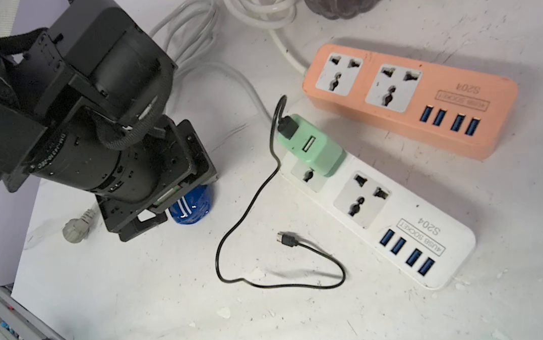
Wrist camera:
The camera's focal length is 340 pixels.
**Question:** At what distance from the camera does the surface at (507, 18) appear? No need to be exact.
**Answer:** 30 cm from the camera.

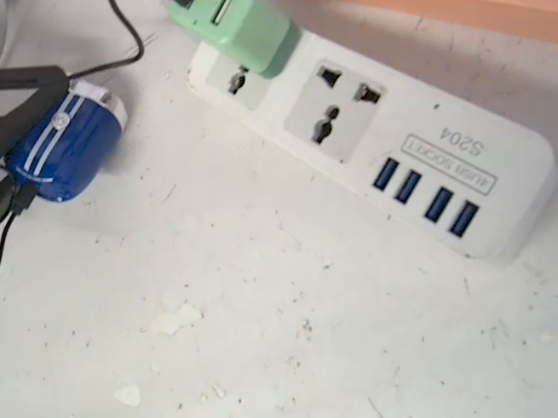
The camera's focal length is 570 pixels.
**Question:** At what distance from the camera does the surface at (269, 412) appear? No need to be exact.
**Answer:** 28 cm from the camera.

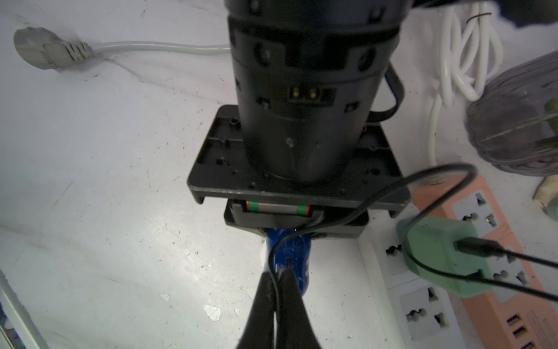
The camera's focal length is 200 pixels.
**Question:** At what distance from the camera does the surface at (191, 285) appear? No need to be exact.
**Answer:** 19 cm from the camera.

